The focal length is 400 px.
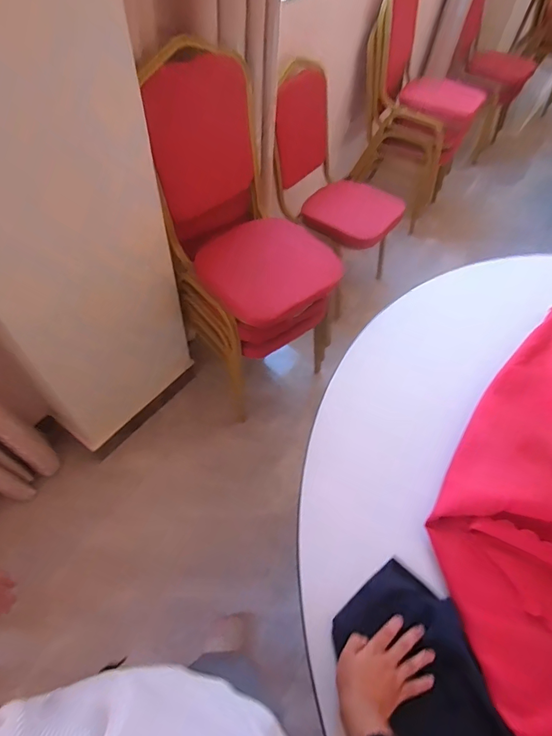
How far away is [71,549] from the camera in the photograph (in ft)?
4.45

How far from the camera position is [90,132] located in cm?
95.1

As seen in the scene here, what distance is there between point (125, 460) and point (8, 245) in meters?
0.86

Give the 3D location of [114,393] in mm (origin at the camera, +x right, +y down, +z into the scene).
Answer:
(-582, 95, 1440)

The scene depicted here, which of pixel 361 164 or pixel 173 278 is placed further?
pixel 361 164

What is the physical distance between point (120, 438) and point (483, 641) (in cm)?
132.2

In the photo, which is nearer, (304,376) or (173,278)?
(173,278)

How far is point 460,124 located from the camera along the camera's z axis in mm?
2128

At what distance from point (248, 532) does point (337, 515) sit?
0.80 m

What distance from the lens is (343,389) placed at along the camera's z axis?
0.92m

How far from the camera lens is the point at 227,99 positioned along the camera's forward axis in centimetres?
124.0

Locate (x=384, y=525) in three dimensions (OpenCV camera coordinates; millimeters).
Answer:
(202, 295, 745)

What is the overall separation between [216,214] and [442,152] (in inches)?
57.01

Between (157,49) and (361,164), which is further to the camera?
(361,164)

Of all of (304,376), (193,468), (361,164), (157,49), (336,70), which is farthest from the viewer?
(361,164)

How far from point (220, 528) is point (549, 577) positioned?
1.06 metres

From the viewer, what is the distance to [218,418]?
173.3 cm

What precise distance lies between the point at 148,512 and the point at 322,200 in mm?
1545

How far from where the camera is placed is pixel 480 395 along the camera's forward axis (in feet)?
3.06

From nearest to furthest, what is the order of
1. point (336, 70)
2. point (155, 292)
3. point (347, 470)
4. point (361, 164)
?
point (347, 470) < point (155, 292) < point (336, 70) < point (361, 164)

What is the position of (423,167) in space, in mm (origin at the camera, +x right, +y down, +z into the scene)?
(812, -1096, 2264)

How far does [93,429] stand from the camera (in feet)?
4.81

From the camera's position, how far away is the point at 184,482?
1.57 meters
